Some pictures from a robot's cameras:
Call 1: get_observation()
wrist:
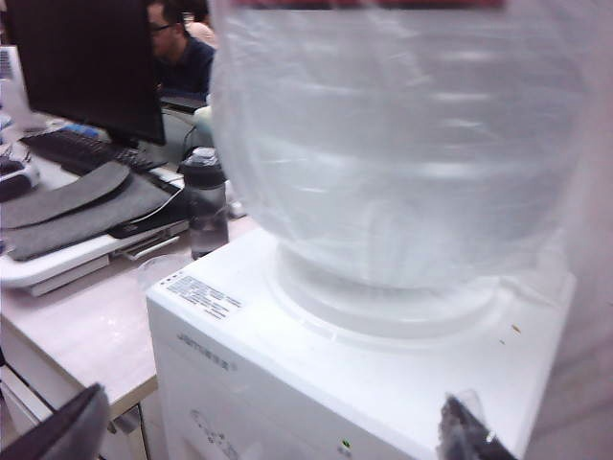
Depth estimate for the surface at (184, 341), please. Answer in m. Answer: Looks like 0.352 m.
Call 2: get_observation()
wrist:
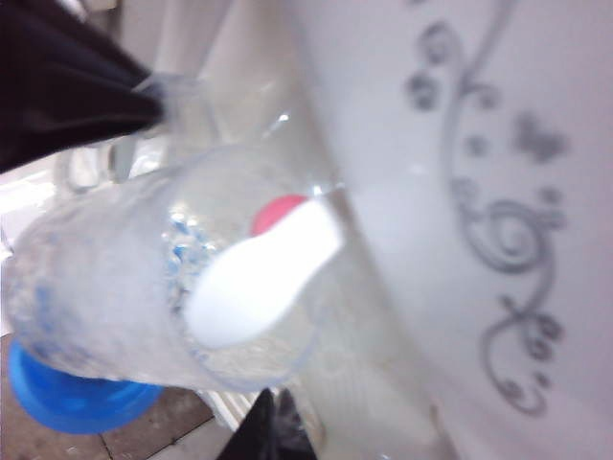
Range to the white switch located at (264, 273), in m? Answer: It's about 0.103 m away.
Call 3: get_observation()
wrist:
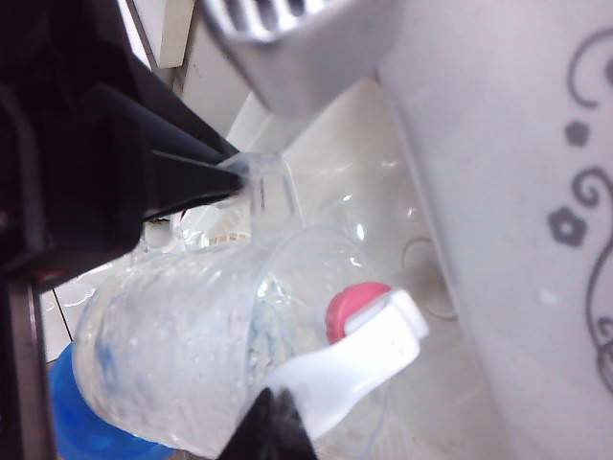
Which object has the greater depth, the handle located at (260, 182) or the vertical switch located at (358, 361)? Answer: It's the handle.
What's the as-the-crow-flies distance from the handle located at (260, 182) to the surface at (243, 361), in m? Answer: Roughly 0.061 m in a straight line.
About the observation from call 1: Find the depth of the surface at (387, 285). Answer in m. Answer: The camera is 0.310 m from the surface at (387, 285).
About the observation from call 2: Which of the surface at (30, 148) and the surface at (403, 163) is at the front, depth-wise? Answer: The surface at (403, 163) is in front.
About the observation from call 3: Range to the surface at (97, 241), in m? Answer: Roughly 0.079 m.
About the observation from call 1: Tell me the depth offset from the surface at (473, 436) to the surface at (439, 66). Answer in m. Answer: About 0.129 m further away.
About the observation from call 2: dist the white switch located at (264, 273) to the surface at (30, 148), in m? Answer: I get 0.073 m.
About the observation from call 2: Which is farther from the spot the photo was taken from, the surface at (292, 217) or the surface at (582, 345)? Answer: I'd go with the surface at (292, 217).
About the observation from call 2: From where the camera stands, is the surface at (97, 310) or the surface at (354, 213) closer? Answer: the surface at (354, 213)
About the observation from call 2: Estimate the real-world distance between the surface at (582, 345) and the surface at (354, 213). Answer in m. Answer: Roughly 0.051 m.
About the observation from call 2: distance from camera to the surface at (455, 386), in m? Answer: Depth: 0.094 m.
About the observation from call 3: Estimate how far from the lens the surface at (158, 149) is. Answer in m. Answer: It's about 0.116 m away.
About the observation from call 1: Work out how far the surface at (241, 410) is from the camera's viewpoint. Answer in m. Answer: Roughly 0.329 m.
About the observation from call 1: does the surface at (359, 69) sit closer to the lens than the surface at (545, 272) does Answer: yes
